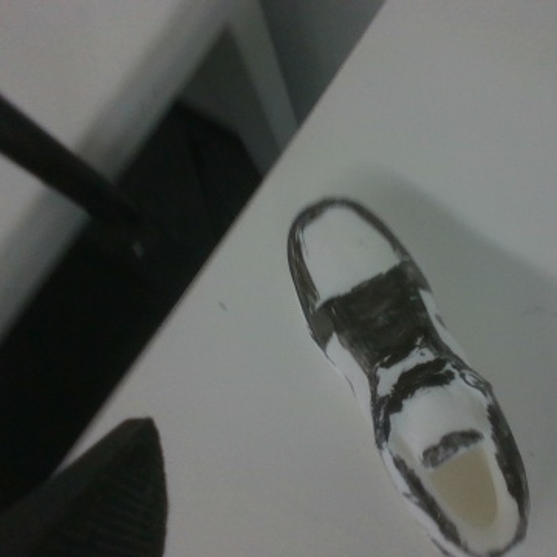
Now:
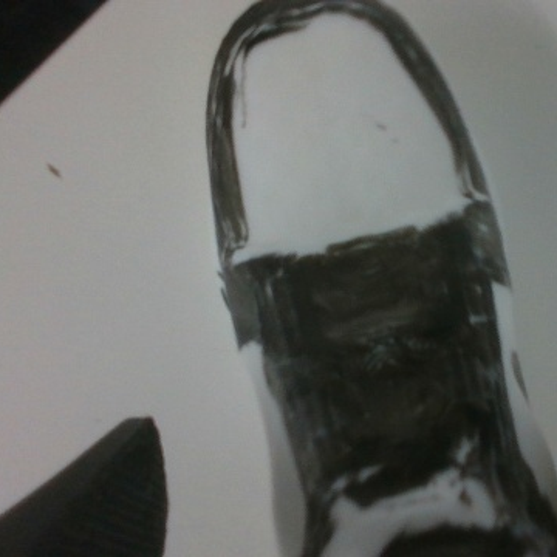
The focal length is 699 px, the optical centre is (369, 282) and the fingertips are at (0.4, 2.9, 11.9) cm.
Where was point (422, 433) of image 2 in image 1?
[403, 340]
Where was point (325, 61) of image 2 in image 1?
[333, 224]
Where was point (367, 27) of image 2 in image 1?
[346, 208]
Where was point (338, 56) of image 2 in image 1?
[338, 221]
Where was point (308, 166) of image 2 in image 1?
[336, 259]
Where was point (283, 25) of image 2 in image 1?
[314, 216]
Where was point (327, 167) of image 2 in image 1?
[342, 257]
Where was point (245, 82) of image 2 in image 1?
[304, 240]
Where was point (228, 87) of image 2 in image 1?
[298, 244]
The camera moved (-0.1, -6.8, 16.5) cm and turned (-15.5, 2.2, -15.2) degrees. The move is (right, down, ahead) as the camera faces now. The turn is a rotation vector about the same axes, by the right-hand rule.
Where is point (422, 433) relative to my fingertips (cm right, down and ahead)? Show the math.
In image 1: (403, 340)
Lens distortion: small
With the camera's turn undone = (403, 340) rotated by (15.5, -2.2, 15.2) degrees = (385, 155)
Shift in y = 155 - 433 = -278 px
Pixels from centre = 155 - 282 = -127 px
Depth = (focal length * move down - pixels from centre * move ahead) / shift = (699 * (-6.8) - (-127) * 16.5) / (-278) = (-4753.2 - (-2095.5)) / (-278) = -2657.7 / (-278) = 9.6 cm
Right of the camera = (x - centre x) * depth / focal length = (422 - 369) * 9.6 / 699 = 0.7 cm
Down from the camera = (y - centre y) * depth / focal length = (433 - 282) * 9.6 / 699 = 2.1 cm
From the fingertips = (right, down, depth) - fingertips = (0.7, 2.1, 9.6) - (0.4, 2.9, 11.9) = (0.3, -0.8, -2.3) cm
Between the fingers? maybe
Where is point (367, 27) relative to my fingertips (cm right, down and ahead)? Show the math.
In image 1: (346, 208)
Lens distortion: small, but the point shifts too little to triangulate reliably
Estimated depth ~ 10.5 cm
Right of the camera = (x - centre x) * depth / focal length = (367 - 369) * 10.5 / 699 = 0.0 cm
Down from the camera = (y - centre y) * depth / focal length = (27 - 282) * 10.5 / 699 = -3.8 cm
From the fingertips = (right, down, depth) - fingertips = (0.0, -3.8, 10.5) - (0.4, 2.9, 11.9) = (-0.4, -6.7, -1.4) cm
Between the fingers? no
